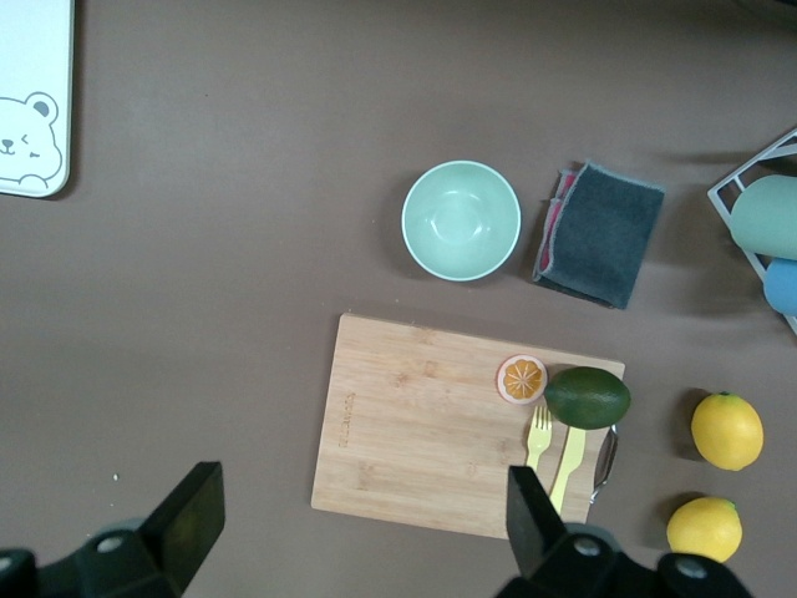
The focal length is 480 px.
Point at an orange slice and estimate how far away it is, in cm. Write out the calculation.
Pixel: (521, 379)
Edges: (496, 379), (547, 379)
Size in the image = 547 − 496 = 51 px
Physical size ≈ 5.8 cm
Distance from the camera = focal length × physical size / size in the image = 480 × 5.8 / 51 = 54.6 cm
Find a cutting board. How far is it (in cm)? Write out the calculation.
Pixel: (421, 439)
Edges: (449, 529), (483, 338)
Size in the image = √((483 − 449)² + (529 − 338)²) = 194 px
Physical size ≈ 23.8 cm
Distance from the camera = focal length × physical size / size in the image = 480 × 23.8 / 194 = 58.9 cm
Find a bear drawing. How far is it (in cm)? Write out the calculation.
Pixel: (31, 158)
Edges: (31, 94), (31, 182)
Size in the image = 182 − 94 = 88 px
Physical size ≈ 9.4 cm
Distance from the camera = focal length × physical size / size in the image = 480 × 9.4 / 88 = 51.3 cm
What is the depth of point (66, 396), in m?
0.57
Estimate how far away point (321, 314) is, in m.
0.56
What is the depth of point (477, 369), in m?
0.55
